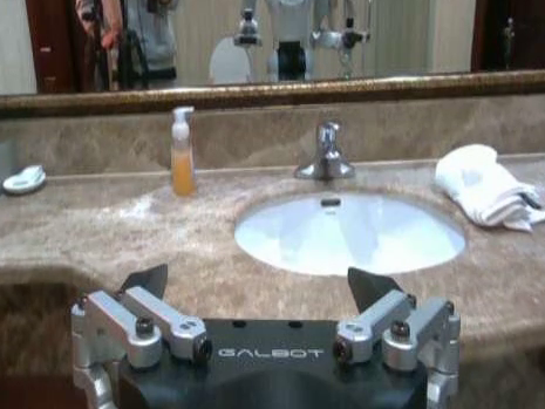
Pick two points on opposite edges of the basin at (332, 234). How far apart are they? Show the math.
True span ≈ 35.6 cm
Edges: (234, 238), (458, 229)
Span in the image = sqrt((458 - 234)^2 + (238 - 229)^2) = 224 px
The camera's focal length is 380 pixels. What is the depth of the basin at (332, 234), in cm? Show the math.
Distance from the camera = focal length * true span / span in the image = 380 * 35.6 / 224 = 60.4 cm
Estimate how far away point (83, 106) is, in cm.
82.9
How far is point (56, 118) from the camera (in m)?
0.84
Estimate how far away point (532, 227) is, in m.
0.58
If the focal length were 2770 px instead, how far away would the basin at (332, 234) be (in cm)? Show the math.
Distance from the camera = focal length * true span / span in the image = 2770 * 35.6 / 224 = 440.2 cm
